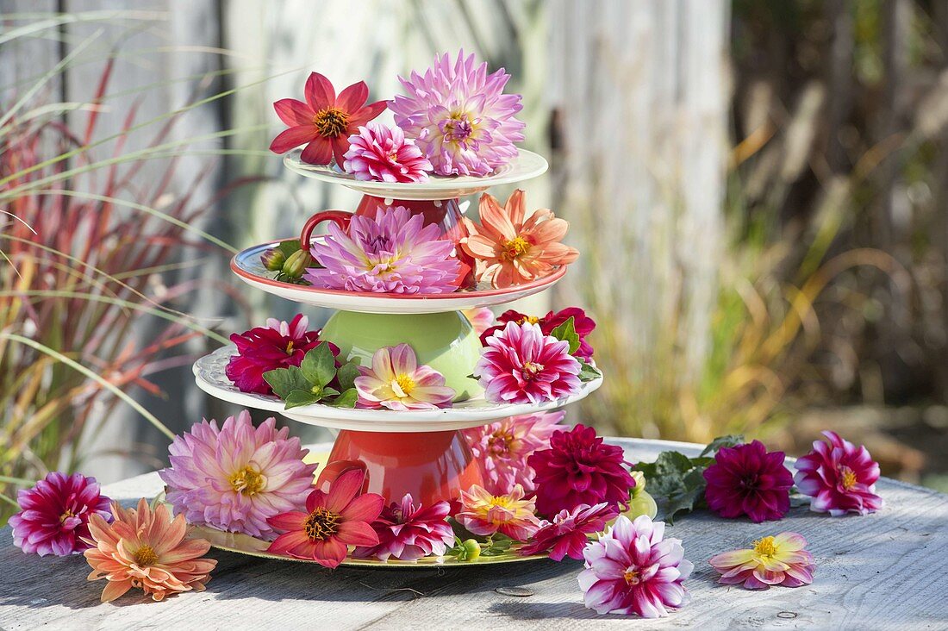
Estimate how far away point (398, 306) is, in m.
1.818
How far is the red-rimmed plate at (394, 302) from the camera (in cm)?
177.9
